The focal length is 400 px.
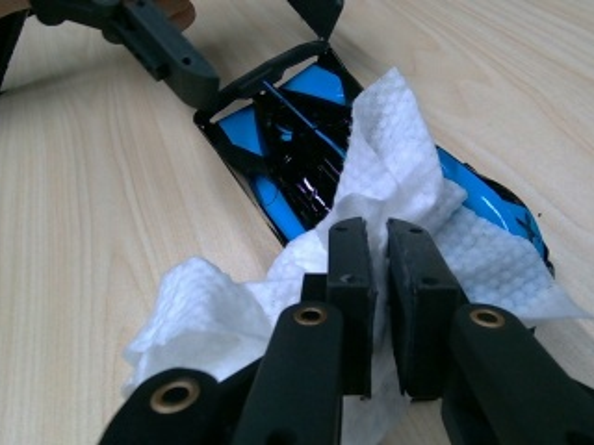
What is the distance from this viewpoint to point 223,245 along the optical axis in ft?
0.563

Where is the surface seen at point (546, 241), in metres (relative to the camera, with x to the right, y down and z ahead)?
(0.085, 0.007, 0.129)

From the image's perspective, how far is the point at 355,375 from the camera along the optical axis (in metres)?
0.072

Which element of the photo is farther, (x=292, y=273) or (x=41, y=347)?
(x=41, y=347)

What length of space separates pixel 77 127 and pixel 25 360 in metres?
0.153

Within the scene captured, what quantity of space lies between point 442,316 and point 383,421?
3.8 centimetres

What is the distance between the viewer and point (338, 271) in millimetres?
74

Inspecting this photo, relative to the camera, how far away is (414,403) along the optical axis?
106 mm

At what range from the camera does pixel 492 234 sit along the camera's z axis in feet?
0.304

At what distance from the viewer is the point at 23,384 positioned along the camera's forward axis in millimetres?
160

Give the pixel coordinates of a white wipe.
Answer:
[387,139]

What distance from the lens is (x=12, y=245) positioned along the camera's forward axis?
212 mm

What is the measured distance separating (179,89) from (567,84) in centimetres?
16.3

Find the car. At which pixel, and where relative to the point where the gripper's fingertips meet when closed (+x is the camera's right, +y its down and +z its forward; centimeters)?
(296, 151), offset (-1.9, -3.4, 4.7)

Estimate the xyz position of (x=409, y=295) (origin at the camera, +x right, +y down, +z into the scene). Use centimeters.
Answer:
(2.0, 1.3, 7.0)

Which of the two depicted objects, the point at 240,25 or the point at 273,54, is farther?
the point at 240,25

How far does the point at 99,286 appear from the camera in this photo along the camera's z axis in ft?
0.586

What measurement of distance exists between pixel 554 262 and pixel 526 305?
54mm

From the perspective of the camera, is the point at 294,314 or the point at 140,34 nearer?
the point at 294,314
